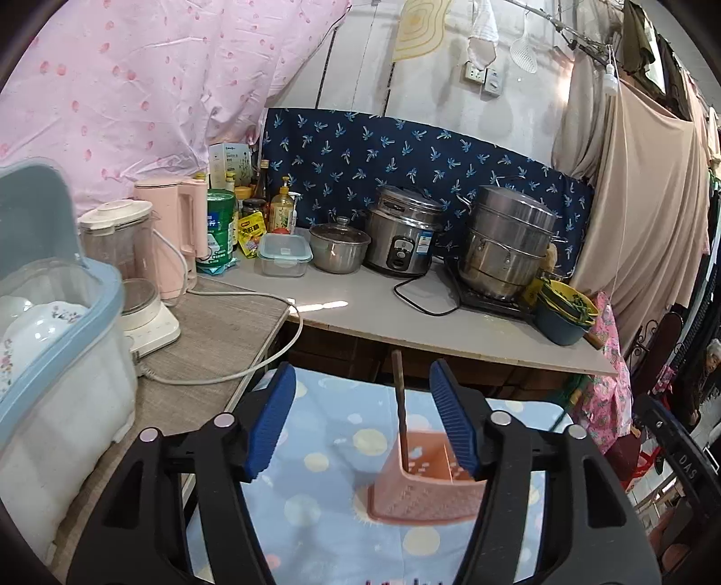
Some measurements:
Prompt: Depth of the pink perforated utensil holder seen at x=428, y=486 from the viewer? Answer in cm.
Response: 21.4 cm

Prompt: Ranking point x=298, y=87 and the steamer pot seen at x=509, y=243 by distance from the camera, which comes out farther?
Response: point x=298, y=87

Prompt: Range to the rice cooker seen at x=401, y=236? Answer in cm.
Response: 81.9 cm

Prompt: The blue dotted cloth seen at x=324, y=455 is less than 77 cm from camera, true?
Response: yes

